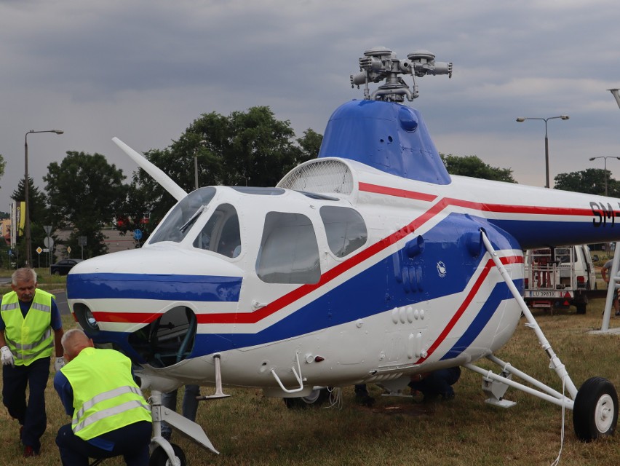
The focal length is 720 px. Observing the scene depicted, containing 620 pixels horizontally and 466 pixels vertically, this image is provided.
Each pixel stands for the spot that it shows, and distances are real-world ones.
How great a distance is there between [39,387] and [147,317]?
109 inches

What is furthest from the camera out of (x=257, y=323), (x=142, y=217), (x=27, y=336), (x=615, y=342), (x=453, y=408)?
(x=142, y=217)

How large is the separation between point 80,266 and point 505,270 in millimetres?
4973

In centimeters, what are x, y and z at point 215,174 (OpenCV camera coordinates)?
(-607, -377, 4612)

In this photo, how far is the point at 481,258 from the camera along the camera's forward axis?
8430 millimetres

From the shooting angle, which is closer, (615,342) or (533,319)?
(533,319)

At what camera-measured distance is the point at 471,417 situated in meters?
9.17

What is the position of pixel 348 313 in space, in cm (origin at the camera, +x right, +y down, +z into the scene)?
(38, 78, 694)

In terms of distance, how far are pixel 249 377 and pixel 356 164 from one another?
111 inches

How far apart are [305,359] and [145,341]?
150 centimetres

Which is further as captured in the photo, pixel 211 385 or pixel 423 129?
pixel 423 129

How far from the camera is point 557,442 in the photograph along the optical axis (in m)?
7.90

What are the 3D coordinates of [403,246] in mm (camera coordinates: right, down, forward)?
(987, 142, 7566)

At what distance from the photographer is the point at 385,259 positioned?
24.1ft

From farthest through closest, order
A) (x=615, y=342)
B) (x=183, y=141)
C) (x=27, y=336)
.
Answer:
(x=183, y=141) → (x=615, y=342) → (x=27, y=336)

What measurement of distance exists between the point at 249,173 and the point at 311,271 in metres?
42.4

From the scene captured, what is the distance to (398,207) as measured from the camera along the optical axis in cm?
788

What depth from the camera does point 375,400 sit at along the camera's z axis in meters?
10.4

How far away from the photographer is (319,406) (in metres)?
9.96

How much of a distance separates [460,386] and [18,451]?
20.8 feet

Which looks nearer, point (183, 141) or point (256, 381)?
point (256, 381)

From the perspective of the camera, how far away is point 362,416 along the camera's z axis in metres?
9.34

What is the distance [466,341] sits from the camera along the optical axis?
8281 mm
